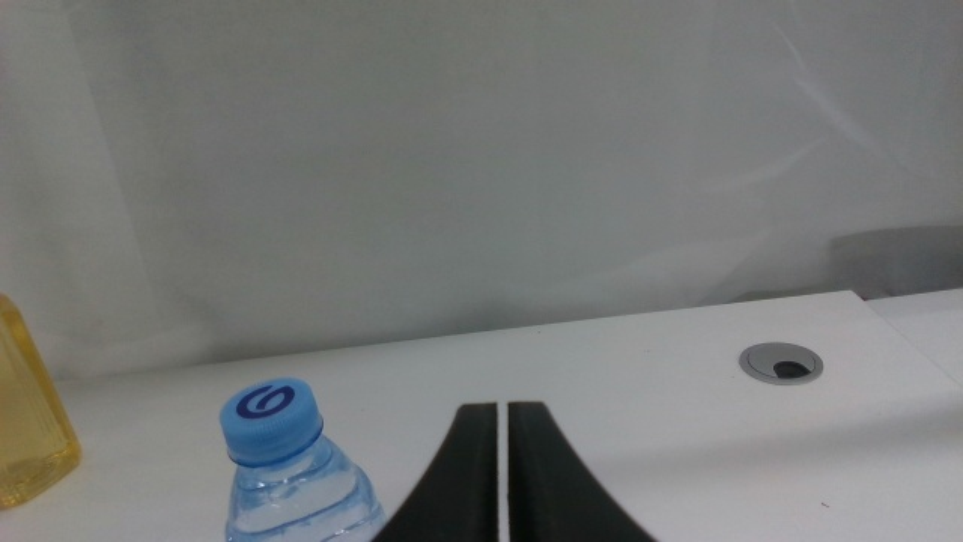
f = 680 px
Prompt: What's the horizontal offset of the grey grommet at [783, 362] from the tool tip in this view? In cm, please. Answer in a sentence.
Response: I need to move sideways to line up with the grey grommet at [783, 362], and the move is 20.9 cm right.

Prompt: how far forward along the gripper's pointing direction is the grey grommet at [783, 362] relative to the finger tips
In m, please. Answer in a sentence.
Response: The approach-axis offset between the TCP and the grey grommet at [783, 362] is 0.341 m.

